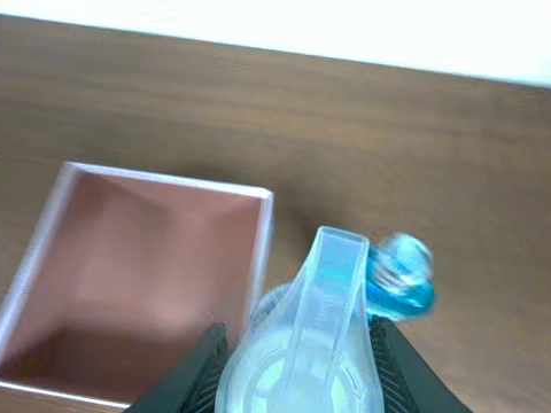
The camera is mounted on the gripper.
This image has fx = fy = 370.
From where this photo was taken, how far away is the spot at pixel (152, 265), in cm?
around 40.9 centimeters
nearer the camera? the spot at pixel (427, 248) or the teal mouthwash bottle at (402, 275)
the teal mouthwash bottle at (402, 275)
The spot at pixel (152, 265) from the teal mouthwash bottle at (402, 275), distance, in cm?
around 28.0 centimeters
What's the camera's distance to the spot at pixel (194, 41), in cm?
around 54.8 centimeters
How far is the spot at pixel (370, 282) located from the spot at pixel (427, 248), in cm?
around 18.2 centimeters
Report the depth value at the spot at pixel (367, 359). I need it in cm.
around 8.1 centimeters
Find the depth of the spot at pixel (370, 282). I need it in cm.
around 26.7 centimeters
